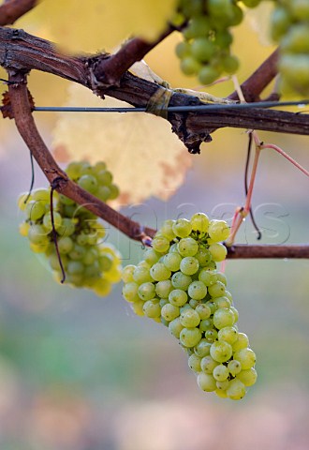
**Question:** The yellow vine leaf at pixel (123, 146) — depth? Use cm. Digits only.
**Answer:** 79.9

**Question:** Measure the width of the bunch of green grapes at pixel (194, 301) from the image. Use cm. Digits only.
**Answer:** 5.8

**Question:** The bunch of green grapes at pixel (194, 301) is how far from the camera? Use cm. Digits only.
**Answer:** 58.8

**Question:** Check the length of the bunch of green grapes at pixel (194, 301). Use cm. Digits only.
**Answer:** 12.0

